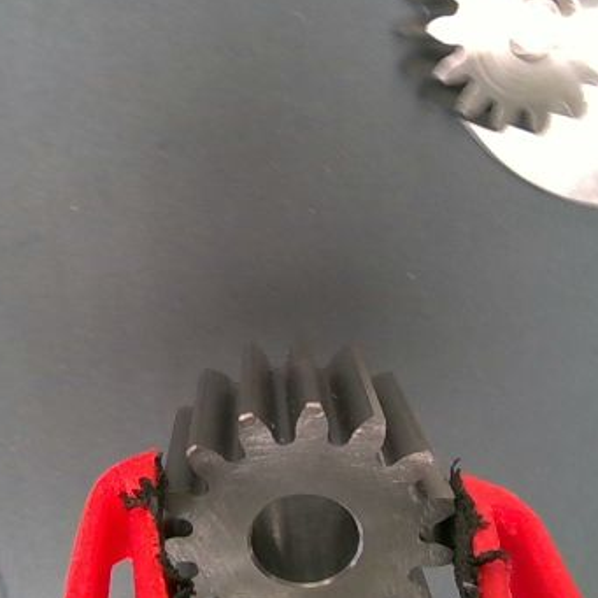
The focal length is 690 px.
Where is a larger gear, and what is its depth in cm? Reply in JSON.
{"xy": [307, 495], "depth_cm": 9.5}
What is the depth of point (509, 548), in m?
0.080
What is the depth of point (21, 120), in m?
0.198
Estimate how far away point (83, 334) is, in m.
0.226
